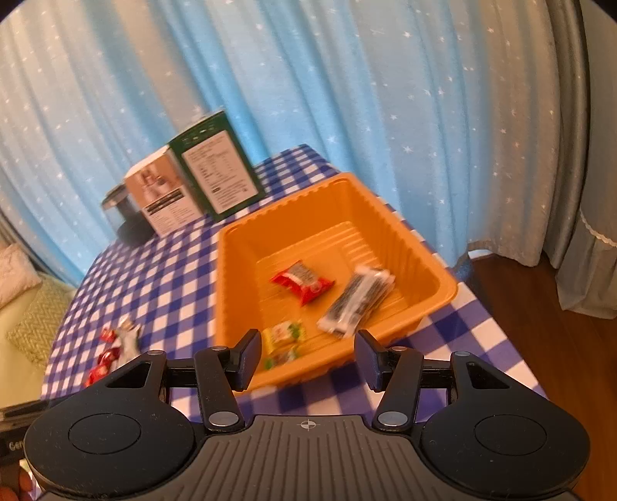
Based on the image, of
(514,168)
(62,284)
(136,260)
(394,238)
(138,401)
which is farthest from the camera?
(62,284)

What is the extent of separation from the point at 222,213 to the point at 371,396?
0.473 meters

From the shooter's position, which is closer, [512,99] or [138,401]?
[138,401]

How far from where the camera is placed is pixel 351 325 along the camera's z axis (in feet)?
0.891

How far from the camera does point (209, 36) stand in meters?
0.592

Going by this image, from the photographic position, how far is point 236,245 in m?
0.412

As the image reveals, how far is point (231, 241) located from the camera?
40.8 cm

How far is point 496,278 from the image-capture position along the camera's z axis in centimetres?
108.6

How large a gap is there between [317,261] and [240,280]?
0.346 feet

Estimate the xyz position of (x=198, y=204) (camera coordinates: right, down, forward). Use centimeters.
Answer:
(-26.0, -14.8, 64.1)

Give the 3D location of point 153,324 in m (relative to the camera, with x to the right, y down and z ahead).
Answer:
(-0.252, 0.094, 0.420)

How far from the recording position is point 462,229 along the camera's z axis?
102.6 centimetres

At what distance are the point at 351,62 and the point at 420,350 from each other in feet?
2.442

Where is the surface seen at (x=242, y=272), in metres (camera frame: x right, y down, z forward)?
(-0.087, 0.007, 0.381)

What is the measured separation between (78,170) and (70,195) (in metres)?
0.130

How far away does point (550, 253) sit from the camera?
955 mm

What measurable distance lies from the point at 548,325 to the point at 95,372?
1.398 m

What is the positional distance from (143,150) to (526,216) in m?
1.448

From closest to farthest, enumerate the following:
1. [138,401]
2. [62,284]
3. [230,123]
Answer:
[138,401], [230,123], [62,284]

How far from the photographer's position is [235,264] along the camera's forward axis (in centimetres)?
37.6

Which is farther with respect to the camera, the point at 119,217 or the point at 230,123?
the point at 119,217

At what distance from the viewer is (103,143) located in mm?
760

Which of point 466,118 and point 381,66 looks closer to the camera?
point 381,66
